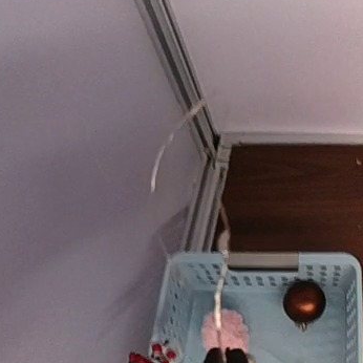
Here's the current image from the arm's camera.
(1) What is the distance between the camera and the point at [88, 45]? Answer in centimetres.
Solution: Around 32.4 centimetres.
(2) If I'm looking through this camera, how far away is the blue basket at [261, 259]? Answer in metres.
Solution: Estimated at 0.356 metres.
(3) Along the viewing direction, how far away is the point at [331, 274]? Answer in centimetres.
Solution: 34.7 centimetres or so.
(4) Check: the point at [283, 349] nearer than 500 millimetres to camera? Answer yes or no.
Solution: Yes
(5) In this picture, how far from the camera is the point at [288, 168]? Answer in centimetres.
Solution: About 51.0 centimetres from the camera.
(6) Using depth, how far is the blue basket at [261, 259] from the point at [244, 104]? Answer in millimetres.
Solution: Around 274 millimetres.
